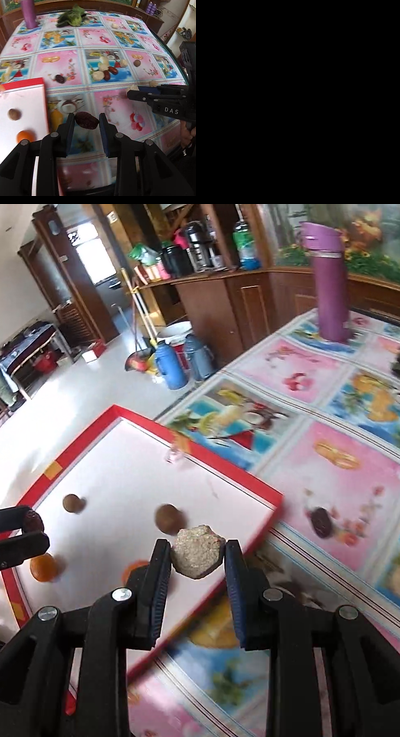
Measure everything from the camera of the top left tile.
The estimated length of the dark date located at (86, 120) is 0.031 meters.
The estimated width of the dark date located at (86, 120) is 0.019 meters.
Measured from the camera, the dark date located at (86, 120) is 0.116 meters away.
